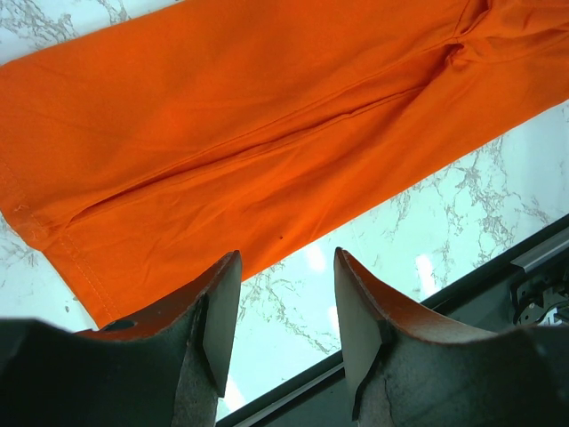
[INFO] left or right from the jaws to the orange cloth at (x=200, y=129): left
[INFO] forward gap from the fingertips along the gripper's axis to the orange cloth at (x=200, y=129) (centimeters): 14.5
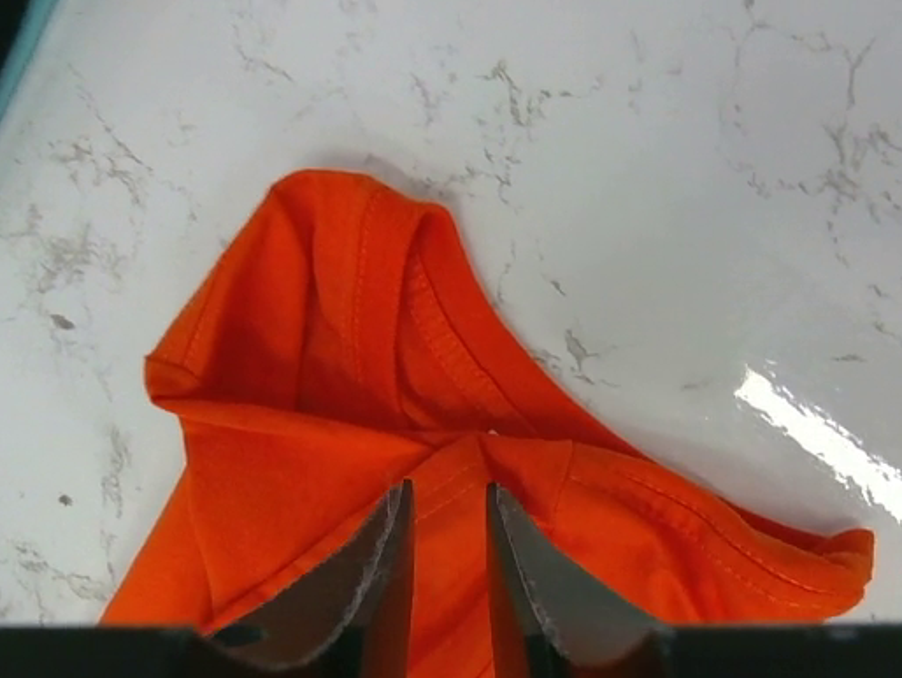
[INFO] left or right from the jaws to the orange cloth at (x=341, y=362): left
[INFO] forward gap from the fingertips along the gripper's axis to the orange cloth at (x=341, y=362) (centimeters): 9.4
